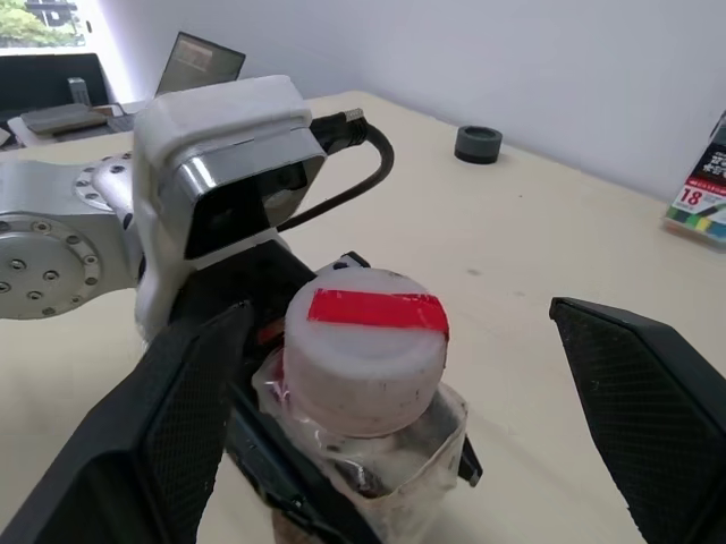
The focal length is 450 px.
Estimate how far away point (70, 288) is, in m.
0.209
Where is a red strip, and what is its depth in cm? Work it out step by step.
Position in the image: (399, 311)
Edges: (313, 299), (446, 318)
Size in the image = sqrt((446 - 313)^2 + (318 - 299)^2) = 134 px
Physical size: about 3.2 cm
Distance = focal length * physical size / size in the image = 450 * 3.2 / 134 = 10.7 cm
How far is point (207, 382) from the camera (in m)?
0.077
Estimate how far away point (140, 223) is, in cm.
14.4
